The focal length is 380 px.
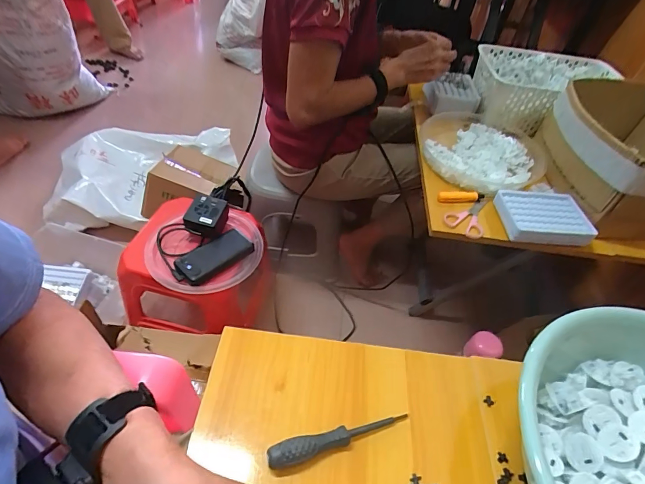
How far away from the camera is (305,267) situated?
1.05 metres

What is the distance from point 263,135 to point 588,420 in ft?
2.40

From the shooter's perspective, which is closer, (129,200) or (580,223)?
(580,223)

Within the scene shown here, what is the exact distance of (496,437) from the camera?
38.7 cm

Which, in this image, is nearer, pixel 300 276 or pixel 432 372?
pixel 432 372

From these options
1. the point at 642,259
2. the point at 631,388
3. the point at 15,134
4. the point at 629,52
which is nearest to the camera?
the point at 631,388

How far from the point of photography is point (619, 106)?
62.2 centimetres

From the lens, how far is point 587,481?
1.084ft

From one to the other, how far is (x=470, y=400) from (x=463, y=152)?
1.458 ft

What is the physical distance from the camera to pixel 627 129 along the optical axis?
0.67 meters

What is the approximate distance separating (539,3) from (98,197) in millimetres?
1352

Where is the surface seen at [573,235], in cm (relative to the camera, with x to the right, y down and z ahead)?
(36.5, -1.0, 55.2)

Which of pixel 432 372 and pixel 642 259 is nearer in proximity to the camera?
pixel 432 372

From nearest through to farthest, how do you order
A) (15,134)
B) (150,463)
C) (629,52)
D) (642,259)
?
1. (150,463)
2. (642,259)
3. (629,52)
4. (15,134)

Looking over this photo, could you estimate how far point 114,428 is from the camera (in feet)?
0.86

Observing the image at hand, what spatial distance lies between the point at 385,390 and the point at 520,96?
1.913ft

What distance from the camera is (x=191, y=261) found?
749 millimetres

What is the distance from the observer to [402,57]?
0.63 metres

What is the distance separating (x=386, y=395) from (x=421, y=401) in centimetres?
3.7

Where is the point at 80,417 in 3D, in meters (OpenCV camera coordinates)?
(-0.173, 0.126, 0.272)

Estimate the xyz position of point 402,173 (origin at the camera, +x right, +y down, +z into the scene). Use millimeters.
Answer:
(169, -144, 800)

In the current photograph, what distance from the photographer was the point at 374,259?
1.14 meters

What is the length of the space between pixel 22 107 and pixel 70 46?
0.27 meters
